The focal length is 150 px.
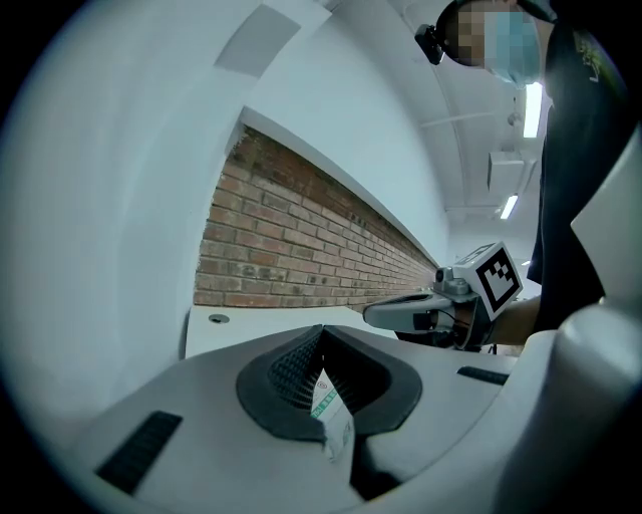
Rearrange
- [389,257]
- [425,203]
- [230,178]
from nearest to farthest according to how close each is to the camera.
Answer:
1. [230,178]
2. [389,257]
3. [425,203]

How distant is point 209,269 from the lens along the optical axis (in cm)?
45.7

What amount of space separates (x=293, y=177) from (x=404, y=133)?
1.276 meters

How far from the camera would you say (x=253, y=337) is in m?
0.375

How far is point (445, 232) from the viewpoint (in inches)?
114.67

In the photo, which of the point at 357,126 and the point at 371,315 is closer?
the point at 371,315

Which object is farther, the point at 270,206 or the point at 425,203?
the point at 425,203

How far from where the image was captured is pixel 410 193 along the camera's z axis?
1.183m

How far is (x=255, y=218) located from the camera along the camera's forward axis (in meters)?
0.552

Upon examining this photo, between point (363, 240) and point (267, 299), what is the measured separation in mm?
735

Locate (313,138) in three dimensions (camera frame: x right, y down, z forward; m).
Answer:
(-0.034, -0.465, 0.504)

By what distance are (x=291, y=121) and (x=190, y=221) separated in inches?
18.83

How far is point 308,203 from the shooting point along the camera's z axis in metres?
0.707

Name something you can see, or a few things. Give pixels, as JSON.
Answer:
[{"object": "wrapper", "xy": [331, 411]}]

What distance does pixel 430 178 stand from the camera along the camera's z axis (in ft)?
5.601

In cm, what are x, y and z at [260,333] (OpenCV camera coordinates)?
(-18.6, 23.5, 40.8)

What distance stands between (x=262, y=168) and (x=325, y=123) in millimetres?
333

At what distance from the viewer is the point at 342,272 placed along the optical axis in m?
0.919
